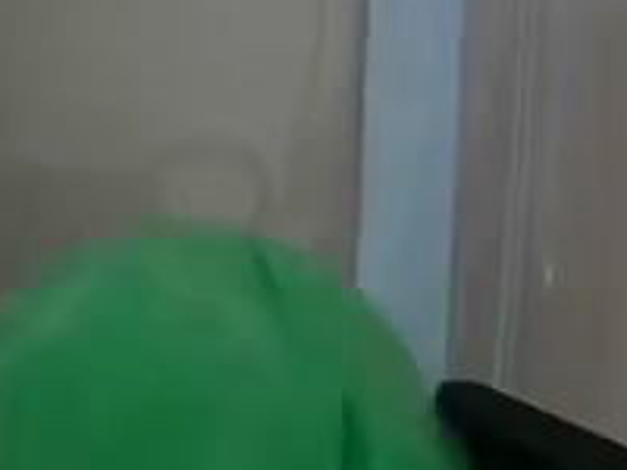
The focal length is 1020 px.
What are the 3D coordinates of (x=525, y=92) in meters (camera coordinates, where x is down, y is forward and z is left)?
(-0.018, 0.139, -0.026)

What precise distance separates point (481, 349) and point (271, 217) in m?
0.032

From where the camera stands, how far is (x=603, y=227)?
0.141 metres

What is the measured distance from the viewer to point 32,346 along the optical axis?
81mm

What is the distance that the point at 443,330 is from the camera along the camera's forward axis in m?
0.134

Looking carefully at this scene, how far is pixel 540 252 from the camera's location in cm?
13.8

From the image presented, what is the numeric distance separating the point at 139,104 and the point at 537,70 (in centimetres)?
5.2

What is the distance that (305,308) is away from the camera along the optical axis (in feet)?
0.268

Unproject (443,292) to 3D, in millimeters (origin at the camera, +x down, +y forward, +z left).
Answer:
(7, 134, -16)

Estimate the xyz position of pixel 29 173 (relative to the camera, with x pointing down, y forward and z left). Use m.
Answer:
(-0.007, 0.120, 0.034)

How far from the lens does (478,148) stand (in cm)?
13.6

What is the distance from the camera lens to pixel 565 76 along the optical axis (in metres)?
0.140

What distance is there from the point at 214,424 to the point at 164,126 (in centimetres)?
5.9

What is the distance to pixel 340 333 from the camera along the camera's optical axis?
8.1cm

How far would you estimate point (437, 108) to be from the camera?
0.135m

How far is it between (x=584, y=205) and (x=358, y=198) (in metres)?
0.030

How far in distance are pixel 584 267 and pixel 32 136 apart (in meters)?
0.072
